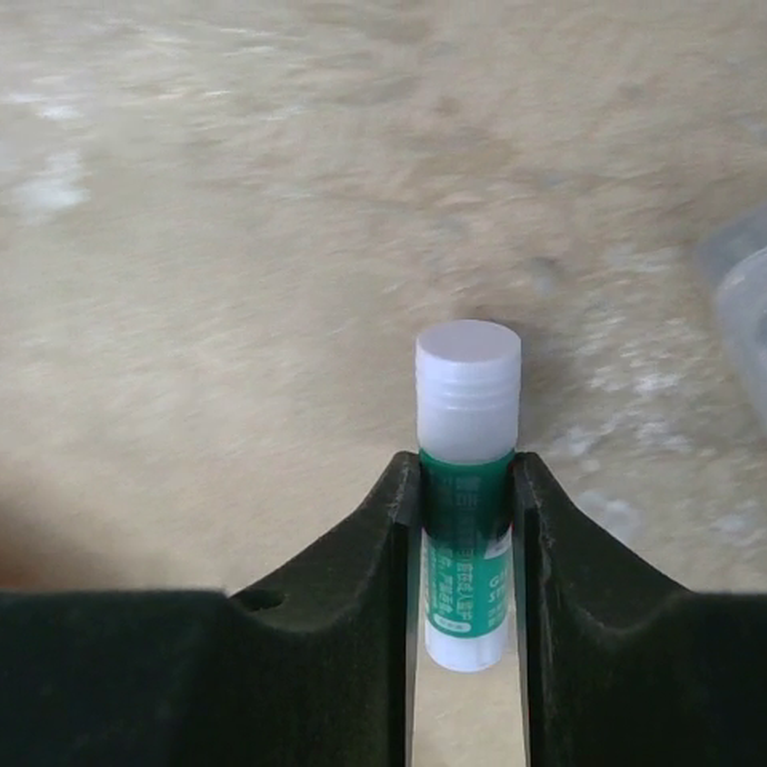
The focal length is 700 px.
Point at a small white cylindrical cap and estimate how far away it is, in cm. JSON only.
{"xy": [470, 347], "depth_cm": 12.9}
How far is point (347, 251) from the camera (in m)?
0.14
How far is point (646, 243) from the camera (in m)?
0.14
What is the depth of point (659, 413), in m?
0.16
